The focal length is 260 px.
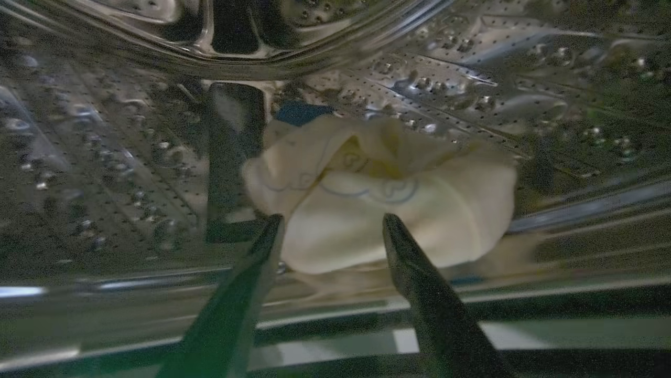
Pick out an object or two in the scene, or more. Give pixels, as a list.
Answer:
- washing machine (524, 79)

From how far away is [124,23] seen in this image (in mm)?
269

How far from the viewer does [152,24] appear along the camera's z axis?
28.0 centimetres

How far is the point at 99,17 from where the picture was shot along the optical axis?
0.839 feet
